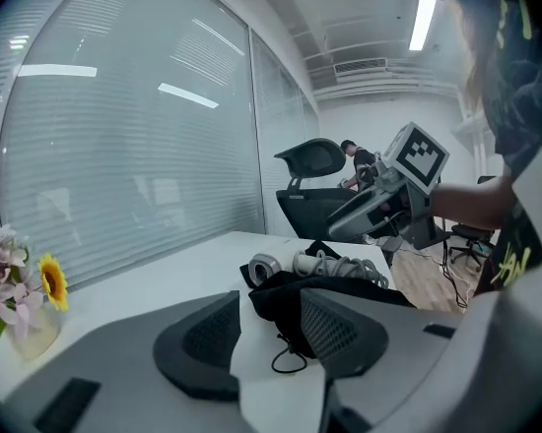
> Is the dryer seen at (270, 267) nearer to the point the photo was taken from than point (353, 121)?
yep
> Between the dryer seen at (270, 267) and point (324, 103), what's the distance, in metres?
Close to 3.383 m.
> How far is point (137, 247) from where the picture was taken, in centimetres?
34.8 cm or so.
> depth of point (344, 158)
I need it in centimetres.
52.1 cm, roughly.
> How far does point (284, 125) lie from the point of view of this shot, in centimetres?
Roughly 120.0 cm.
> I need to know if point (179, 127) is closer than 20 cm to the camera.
nope
